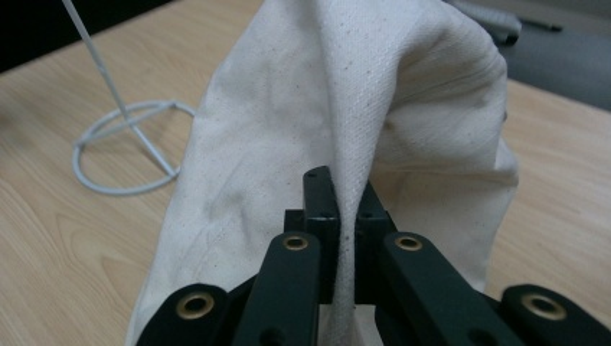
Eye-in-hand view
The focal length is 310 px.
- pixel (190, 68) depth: 43.2 cm
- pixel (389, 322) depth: 6.9 cm
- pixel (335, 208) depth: 8.4 cm
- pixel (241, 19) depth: 52.5 cm
